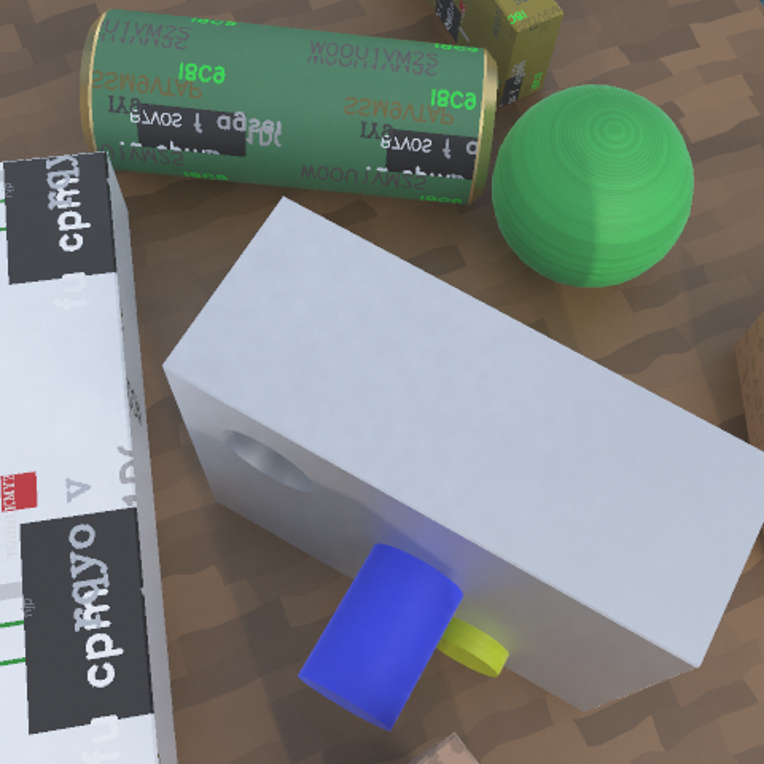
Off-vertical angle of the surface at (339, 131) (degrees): 43
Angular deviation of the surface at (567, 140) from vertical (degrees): 66
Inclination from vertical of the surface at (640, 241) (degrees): 26
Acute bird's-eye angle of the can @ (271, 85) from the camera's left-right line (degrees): 5
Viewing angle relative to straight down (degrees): 22
